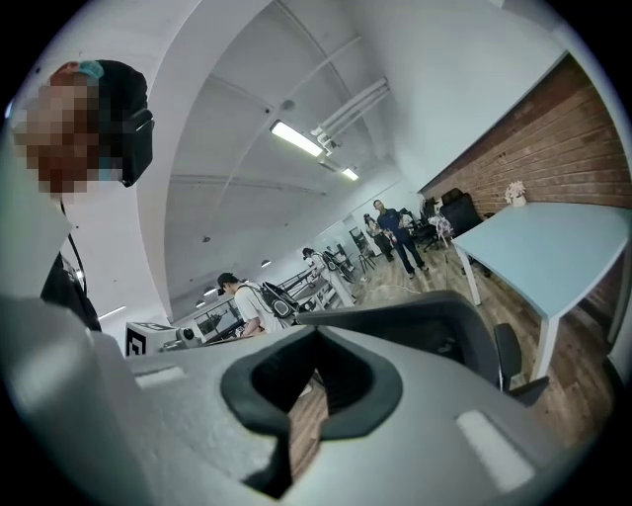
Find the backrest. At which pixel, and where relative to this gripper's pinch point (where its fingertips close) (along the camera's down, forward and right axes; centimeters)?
(426, 320), offset (1.3, 1.3, 11.2)

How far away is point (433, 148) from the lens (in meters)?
1.632

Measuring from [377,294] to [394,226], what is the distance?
1.434 meters

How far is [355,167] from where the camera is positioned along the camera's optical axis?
13.570ft

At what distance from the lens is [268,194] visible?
12.420 ft

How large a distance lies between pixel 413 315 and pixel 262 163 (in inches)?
138.64

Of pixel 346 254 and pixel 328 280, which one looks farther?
pixel 346 254

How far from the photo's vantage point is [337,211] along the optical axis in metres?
6.001

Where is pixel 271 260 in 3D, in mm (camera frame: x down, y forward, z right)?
(298, 5691, -1855)

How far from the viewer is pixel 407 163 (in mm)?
3343

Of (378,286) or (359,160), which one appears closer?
(378,286)

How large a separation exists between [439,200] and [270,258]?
5572 mm

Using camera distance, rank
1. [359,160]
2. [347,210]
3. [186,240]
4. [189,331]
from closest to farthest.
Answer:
[189,331], [186,240], [359,160], [347,210]

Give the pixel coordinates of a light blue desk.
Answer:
(552, 242)

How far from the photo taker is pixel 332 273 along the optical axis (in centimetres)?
304.0

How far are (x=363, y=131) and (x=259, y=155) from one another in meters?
2.464

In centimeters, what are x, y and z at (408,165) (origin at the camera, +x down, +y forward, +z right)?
(-240.5, 339.2, 247.7)

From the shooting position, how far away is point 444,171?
6.337 feet

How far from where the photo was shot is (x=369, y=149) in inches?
150.53
